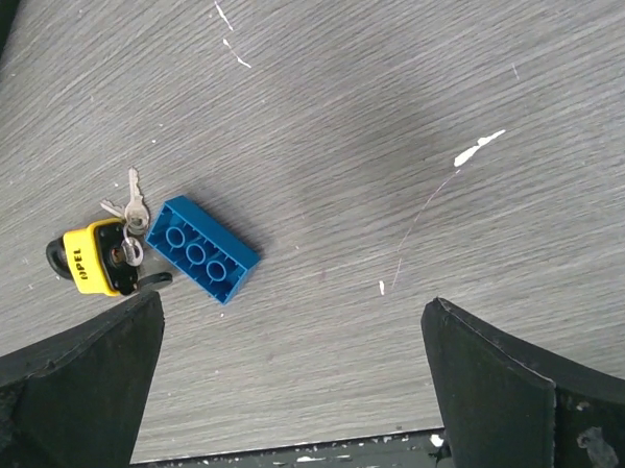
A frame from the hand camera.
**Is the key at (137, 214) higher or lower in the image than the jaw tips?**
In the image, the key at (137, 214) appears higher than the jaw tips.

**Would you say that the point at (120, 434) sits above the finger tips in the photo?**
No.

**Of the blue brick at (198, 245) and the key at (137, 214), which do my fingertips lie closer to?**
Out of the blue brick at (198, 245) and the key at (137, 214), the TCP is closer to the blue brick.

